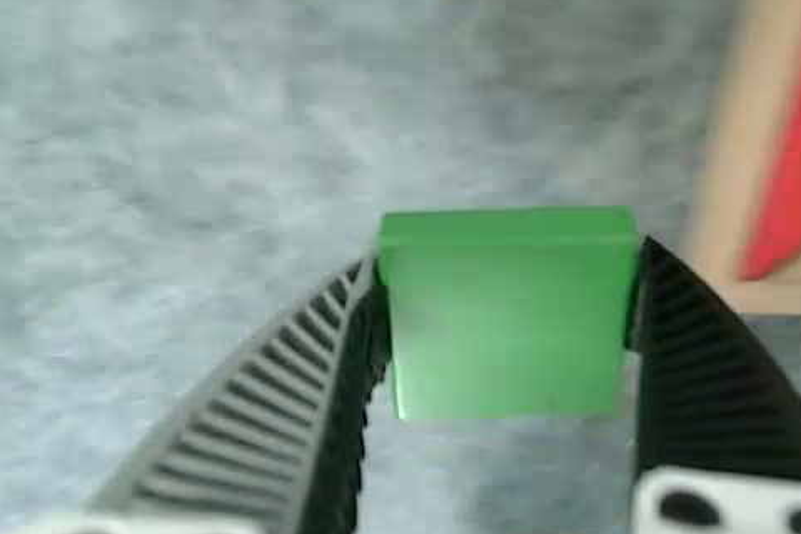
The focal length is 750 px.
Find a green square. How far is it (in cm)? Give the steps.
Position in the image: (509, 299)
Opposite edges: (390, 315), (625, 309)
Span in the image = √((625 - 390)² + (315 - 309)²) = 235 px
Real span ≈ 3.6 cm
Depth = focal length × real span / span in the image = 750 × 3.6 / 235 = 11.5 cm
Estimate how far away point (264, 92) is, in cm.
15.5
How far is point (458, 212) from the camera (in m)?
0.12
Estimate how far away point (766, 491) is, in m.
0.07
